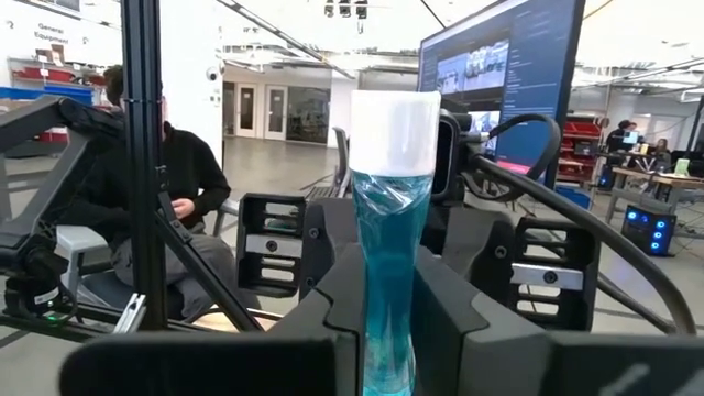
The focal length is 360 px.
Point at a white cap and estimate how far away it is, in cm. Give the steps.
Position in the image: (394, 116)
Edge pixels: (350, 132), (437, 135)
Size in pixels = sqrt((437 - 350)^2 + (135 - 132)^2) = 87 px
Real size ≈ 2.2 cm
Distance from the camera = focal length * real size / size in pixels = 360 * 2.2 / 87 = 9.1 cm
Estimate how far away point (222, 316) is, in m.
0.654
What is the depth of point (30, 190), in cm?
269.6
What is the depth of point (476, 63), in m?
0.928
